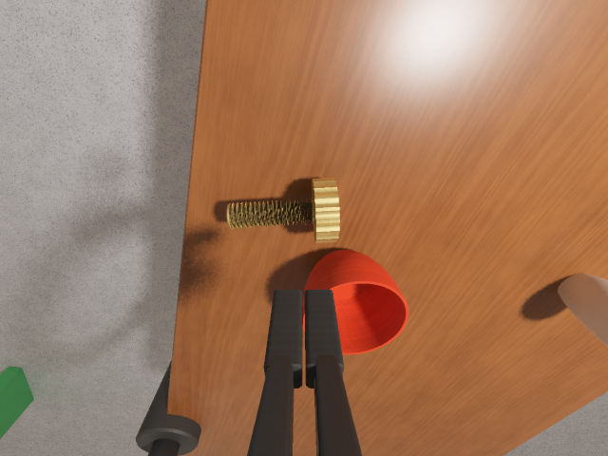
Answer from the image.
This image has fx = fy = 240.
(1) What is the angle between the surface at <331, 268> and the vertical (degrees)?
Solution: 7°
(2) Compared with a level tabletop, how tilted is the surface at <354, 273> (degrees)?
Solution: 88°
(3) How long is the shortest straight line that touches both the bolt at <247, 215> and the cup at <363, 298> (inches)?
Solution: 0.7 inches
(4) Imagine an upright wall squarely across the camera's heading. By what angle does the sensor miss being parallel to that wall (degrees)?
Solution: 61°
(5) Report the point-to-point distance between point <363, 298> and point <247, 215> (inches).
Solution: 5.7 inches
